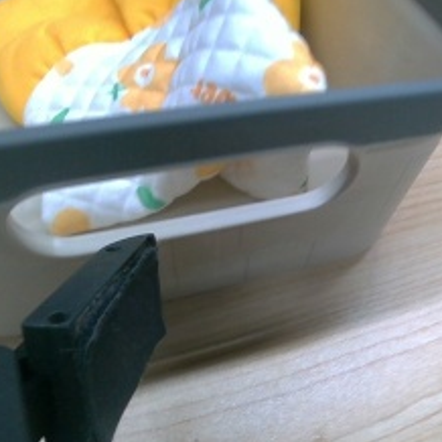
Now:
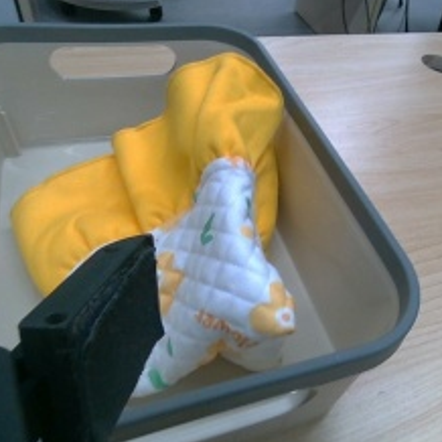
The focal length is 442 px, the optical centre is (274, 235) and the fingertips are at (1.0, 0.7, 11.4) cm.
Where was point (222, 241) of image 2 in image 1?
out of view
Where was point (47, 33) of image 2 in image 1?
out of view
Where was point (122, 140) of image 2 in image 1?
out of view
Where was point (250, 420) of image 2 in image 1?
[266, 214]
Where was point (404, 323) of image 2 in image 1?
out of view
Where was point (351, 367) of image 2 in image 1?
[415, 120]
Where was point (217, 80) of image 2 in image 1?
out of view
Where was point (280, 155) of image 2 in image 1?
out of view
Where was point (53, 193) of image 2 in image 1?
[24, 6]
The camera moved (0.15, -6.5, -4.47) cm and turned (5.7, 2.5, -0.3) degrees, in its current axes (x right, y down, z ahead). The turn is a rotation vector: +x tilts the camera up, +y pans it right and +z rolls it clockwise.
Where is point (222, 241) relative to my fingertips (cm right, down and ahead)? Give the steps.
Match in image 1: out of view, so can't triangulate
Depth by eye ~ 18.7 cm
Right of the camera = (x - centre x) * depth / focal length = (222 - 274) * 18.7 / 442 = -2.2 cm
Down from the camera = (y - centre y) * depth / focal length = (241 - 235) * 18.7 / 442 = 0.3 cm
From the fingertips = (right, down, depth) - fingertips = (-2.2, 0.3, 18.7) - (1.0, 0.7, 11.4) = (-3.2, -0.4, 7.3) cm
Between the fingers? no
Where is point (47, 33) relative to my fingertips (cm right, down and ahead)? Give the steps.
Match in image 1: out of view, so can't triangulate
Depth by eye ~ 28.0 cm
Right of the camera ~ -14.5 cm
Down from the camera ~ -13.0 cm
From the fingertips = (right, down, depth) - fingertips = (-14.5, -13.0, 28.0) - (1.0, 0.7, 11.4) = (-15.5, -13.7, 16.6) cm
Between the fingers? no
